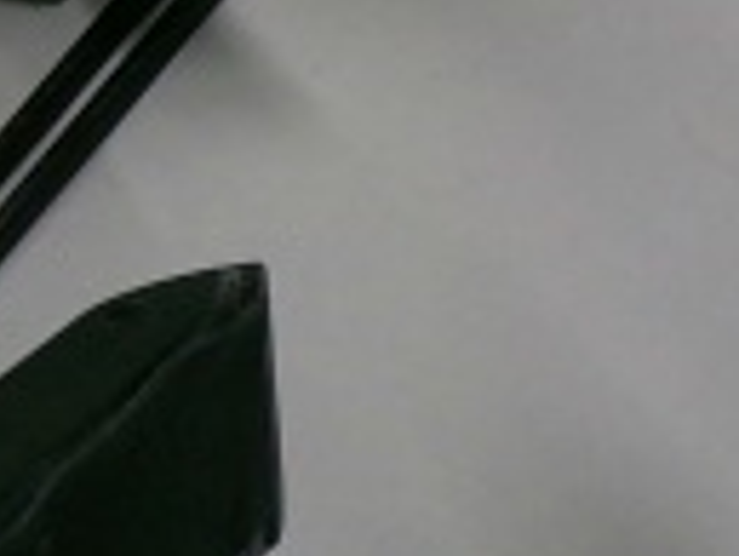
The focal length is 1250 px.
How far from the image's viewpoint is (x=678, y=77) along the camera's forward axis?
0.603 ft

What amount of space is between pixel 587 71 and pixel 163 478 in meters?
0.13

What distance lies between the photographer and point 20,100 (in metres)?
0.24

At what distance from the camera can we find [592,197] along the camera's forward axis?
177 millimetres

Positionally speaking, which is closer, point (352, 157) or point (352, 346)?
point (352, 346)

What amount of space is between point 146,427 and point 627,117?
0.12 meters

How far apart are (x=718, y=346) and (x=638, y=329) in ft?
0.04

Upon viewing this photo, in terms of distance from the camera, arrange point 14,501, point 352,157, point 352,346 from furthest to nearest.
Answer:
point 352,157 > point 352,346 > point 14,501

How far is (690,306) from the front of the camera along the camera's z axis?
0.16 metres

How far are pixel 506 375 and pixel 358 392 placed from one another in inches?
0.83

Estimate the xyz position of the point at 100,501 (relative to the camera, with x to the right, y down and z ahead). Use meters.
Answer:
(-0.013, 0.011, 0.070)

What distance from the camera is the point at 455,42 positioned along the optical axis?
20.8cm

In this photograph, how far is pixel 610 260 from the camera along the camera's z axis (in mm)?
170

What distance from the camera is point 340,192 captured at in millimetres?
198

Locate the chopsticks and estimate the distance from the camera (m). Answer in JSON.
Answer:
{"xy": [105, 25], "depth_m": 0.245}

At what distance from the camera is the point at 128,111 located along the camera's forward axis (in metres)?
0.23

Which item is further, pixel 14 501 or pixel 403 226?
pixel 403 226

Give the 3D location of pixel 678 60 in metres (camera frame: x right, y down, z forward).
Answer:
(0.047, -0.033, 0.186)
